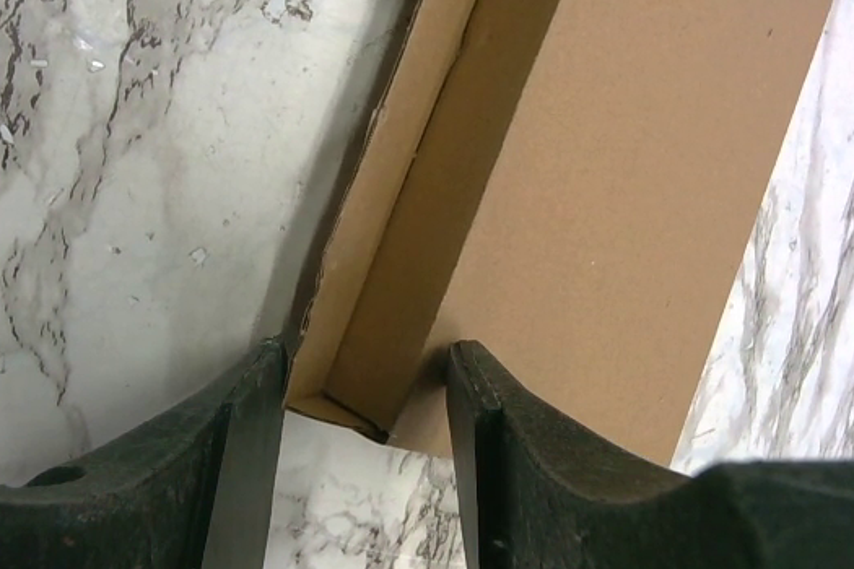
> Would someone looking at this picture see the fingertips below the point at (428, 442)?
No.
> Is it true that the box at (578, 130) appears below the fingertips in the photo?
No.
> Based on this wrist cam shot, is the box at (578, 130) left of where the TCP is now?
No.
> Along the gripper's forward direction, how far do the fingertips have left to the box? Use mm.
Around 48 mm.
